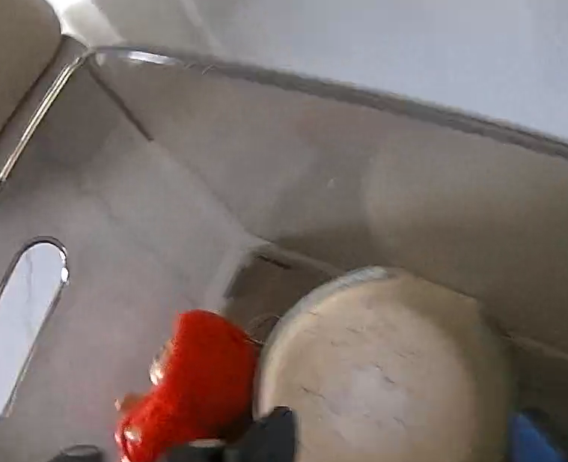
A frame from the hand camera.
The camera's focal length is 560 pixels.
In camera coordinates, the point at (187,103) has a depth of 15 in.
The estimated depth of the point at (96,316) from the camera is 13 in.
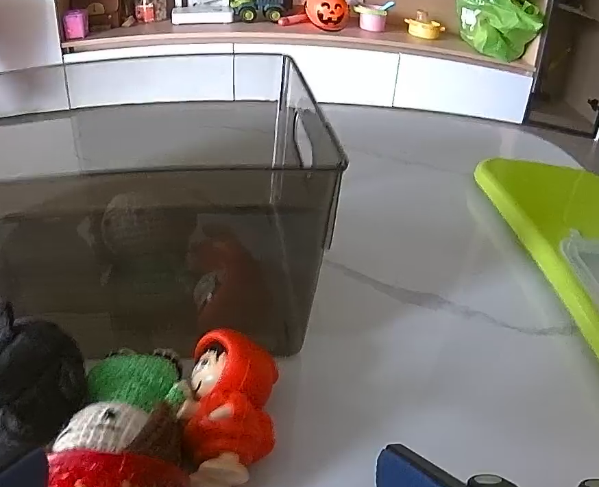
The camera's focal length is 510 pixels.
In camera coordinates, the point at (312,407) has a depth of 11 in.
The estimated depth of the point at (587,336) from the camera is 14 in.
